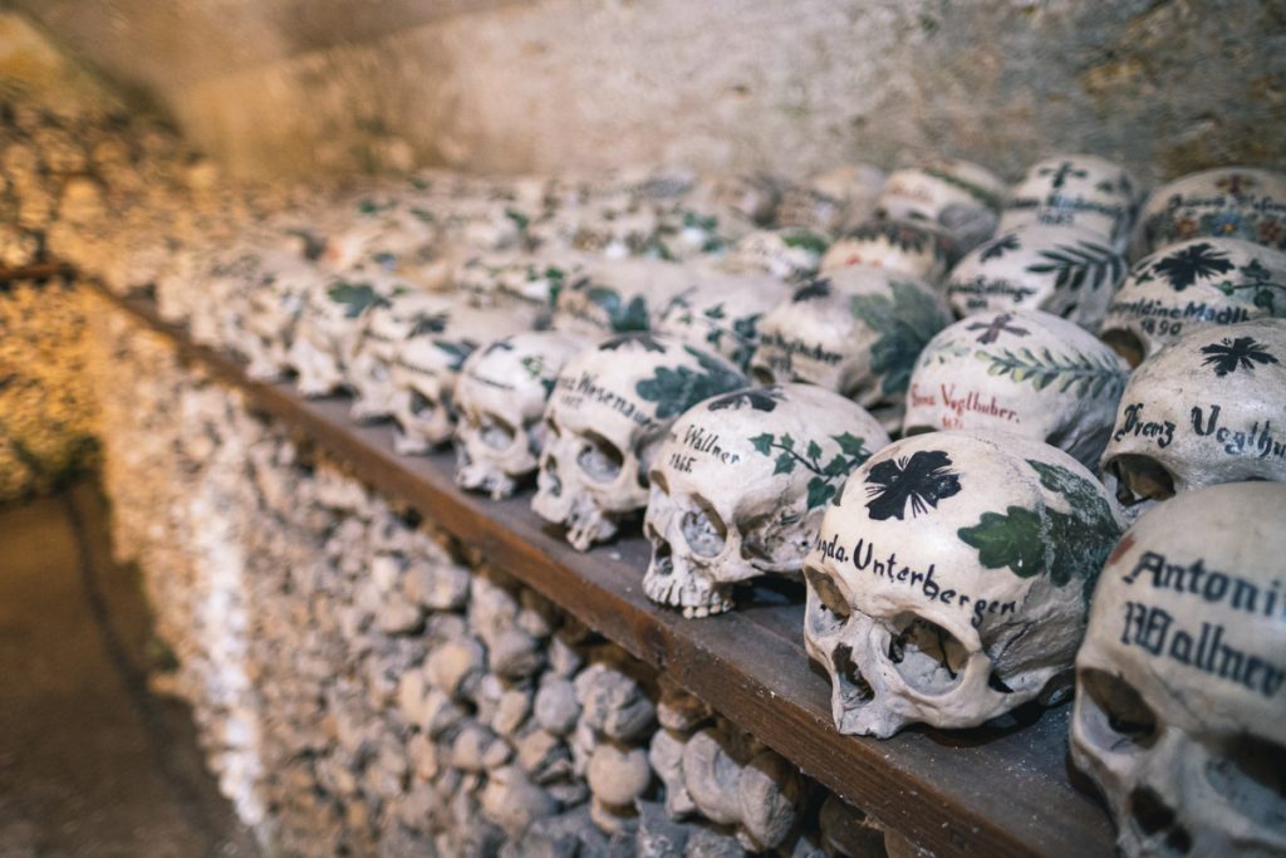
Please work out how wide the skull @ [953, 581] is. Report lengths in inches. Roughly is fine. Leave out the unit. 6
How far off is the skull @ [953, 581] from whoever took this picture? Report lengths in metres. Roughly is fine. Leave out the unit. 0.46
